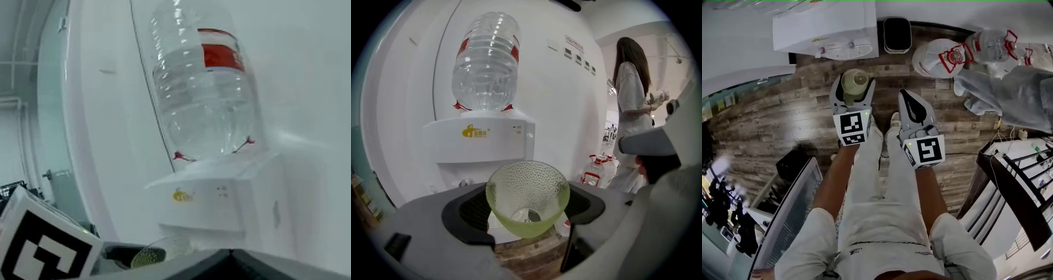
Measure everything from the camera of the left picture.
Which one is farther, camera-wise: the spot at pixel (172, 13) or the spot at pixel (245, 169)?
the spot at pixel (172, 13)
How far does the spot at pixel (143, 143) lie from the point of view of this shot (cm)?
about 90.3 centimeters
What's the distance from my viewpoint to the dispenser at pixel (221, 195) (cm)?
about 28.7 centimeters
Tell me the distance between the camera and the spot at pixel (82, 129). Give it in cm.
about 86.3 centimeters
